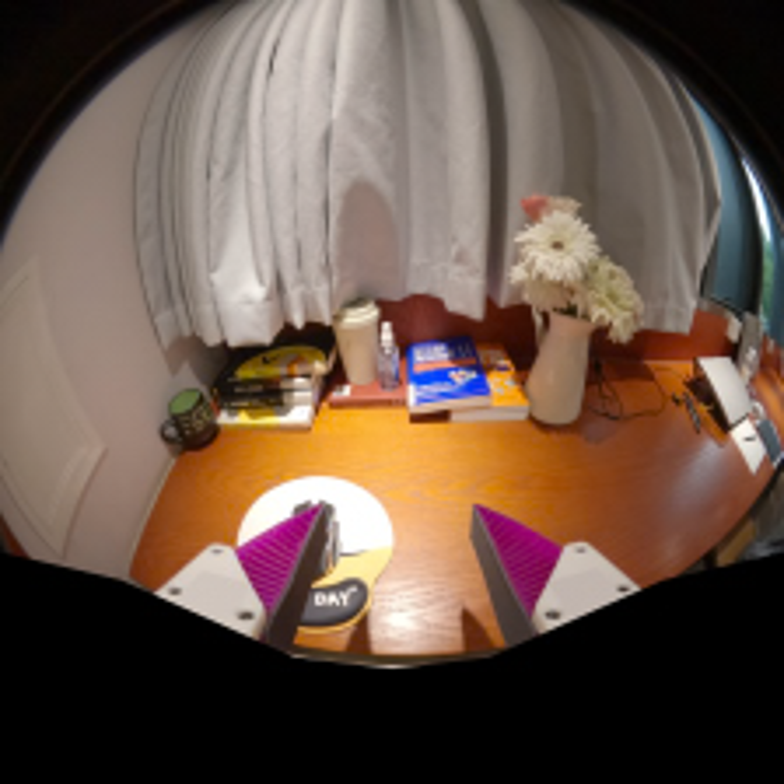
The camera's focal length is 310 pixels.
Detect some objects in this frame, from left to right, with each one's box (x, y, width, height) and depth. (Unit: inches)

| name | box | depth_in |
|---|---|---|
| green mug | [161, 388, 59, 64] | 19.2 |
| red book | [326, 360, 80, 50] | 23.8 |
| beige travel cup | [332, 298, 46, 87] | 20.9 |
| clear spray bottle | [378, 322, 21, 66] | 21.7 |
| blue book | [406, 336, 84, 77] | 23.0 |
| orange book | [452, 343, 76, 77] | 21.0 |
| white flower | [514, 210, 84, 74] | 13.2 |
| white flower | [522, 280, 52, 32] | 15.1 |
| white flower vase | [525, 312, 70, 112] | 19.1 |
| white flower | [546, 196, 35, 21] | 13.0 |
| white flower | [574, 256, 70, 87] | 12.9 |
| black cable | [588, 357, 80, 63] | 23.1 |

